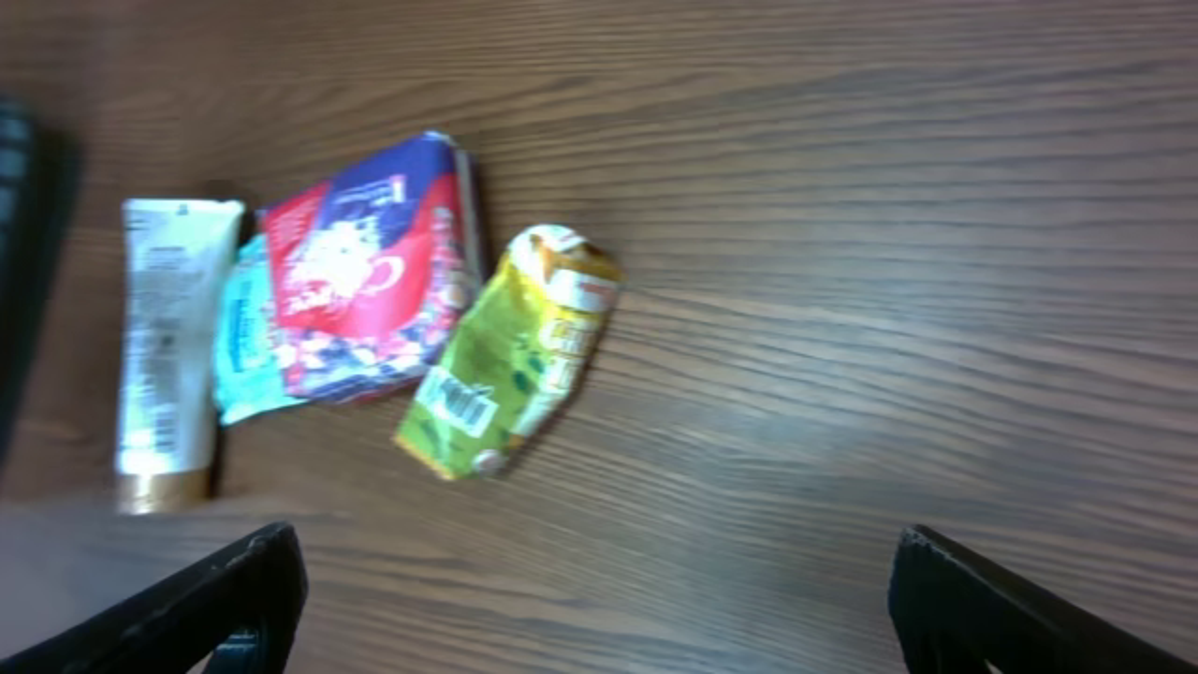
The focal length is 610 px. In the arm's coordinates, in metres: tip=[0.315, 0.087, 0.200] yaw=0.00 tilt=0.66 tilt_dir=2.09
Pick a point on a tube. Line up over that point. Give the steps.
Tube: pixel (180, 231)
Going straight down, the gripper lands at: (750, 462)
Offset right in the image ≈ -0.374 m
Offset up in the image ≈ 0.143 m
Image right, in the arm's axes = (cos(yaw), sin(yaw)) = (cos(0.00), sin(0.00)) = (1.000, 0.000)
Image up, in the arm's axes = (-sin(yaw), cos(yaw)) = (0.000, 1.000)
Move = offset right × image right + offset up × image up = -0.374 × (1.000, 0.000) + 0.143 × (0.000, 1.000) = (-0.374, 0.143) m
Target = tip + move = (0.315, 0.087) + (-0.374, 0.143) = (-0.059, 0.230) m
Distance to move = √((-0.374)² + 0.143²) = 0.400 m
Already lined up (within 0.02 m)? 0.400 ≥ 0.02, so no
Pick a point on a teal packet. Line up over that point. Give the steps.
Teal packet: pixel (251, 394)
Going straight down, the gripper lands at: (750, 462)
Offset right in the image ≈ -0.296 m
Offset up in the image ≈ 0.032 m
Image right, in the arm's axes = (cos(yaw), sin(yaw)) = (cos(0.00), sin(0.00)) = (1.000, 0.000)
Image up, in the arm's axes = (-sin(yaw), cos(yaw)) = (0.000, 1.000)
Move = offset right × image right + offset up × image up = -0.296 × (1.000, 0.000) + 0.032 × (0.000, 1.000) = (-0.296, 0.032) m
Target = tip + move = (0.315, 0.087) + (-0.296, 0.032) = (0.019, 0.119) m
Distance to move = √((-0.296)² + 0.032²) = 0.298 m
Already lined up (within 0.02 m)? 0.298 ≥ 0.02, so no
